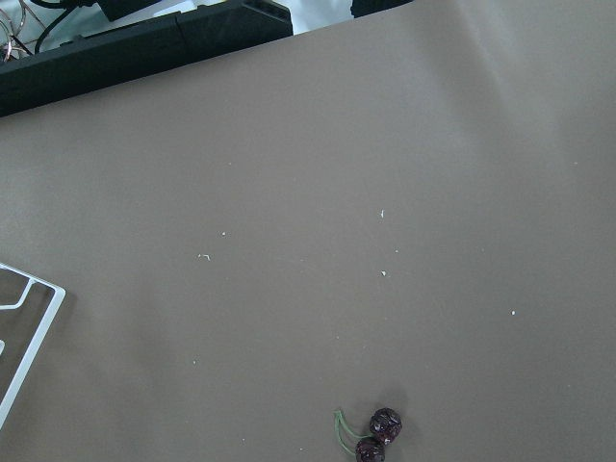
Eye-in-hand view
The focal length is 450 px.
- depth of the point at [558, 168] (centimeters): 42
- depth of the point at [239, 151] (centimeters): 42
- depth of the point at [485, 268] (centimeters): 40
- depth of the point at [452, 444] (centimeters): 37
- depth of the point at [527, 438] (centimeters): 37
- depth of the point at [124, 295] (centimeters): 40
